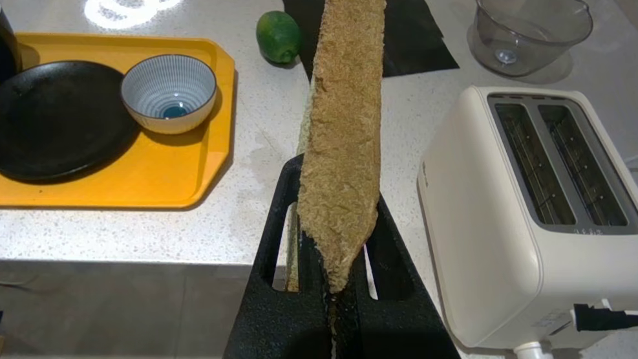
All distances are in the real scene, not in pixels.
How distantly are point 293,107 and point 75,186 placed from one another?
0.301 m

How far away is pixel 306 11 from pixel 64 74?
1.308 feet

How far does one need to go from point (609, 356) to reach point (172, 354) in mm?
1047

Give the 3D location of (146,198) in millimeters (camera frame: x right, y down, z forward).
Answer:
(-203, 22, 477)

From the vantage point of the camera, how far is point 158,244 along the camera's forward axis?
17.61 inches

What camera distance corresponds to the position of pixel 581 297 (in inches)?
12.26

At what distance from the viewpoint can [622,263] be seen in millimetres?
314

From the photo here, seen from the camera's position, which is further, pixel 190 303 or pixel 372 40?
pixel 190 303

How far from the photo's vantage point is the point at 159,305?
47.96 inches

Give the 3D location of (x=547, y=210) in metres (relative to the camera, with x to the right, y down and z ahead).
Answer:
(0.176, 0.024, 0.337)

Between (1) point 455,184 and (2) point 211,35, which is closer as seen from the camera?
(1) point 455,184

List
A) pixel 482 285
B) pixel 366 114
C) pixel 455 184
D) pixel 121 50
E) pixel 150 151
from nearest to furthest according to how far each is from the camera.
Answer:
1. pixel 366 114
2. pixel 482 285
3. pixel 455 184
4. pixel 150 151
5. pixel 121 50

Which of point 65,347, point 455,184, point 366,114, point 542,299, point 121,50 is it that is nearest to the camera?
point 366,114

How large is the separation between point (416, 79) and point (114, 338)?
1071 millimetres

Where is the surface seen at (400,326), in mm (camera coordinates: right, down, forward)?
(14, 26, 76)

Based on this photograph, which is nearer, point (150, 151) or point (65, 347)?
point (150, 151)

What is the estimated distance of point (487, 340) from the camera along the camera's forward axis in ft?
1.255

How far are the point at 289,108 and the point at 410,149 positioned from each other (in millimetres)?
176

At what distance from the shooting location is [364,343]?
0.235 feet

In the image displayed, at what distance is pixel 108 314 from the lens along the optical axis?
46.36 inches

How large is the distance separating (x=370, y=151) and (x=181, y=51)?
611 mm

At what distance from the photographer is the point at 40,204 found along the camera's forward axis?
443 mm

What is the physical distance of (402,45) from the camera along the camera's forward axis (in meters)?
0.704
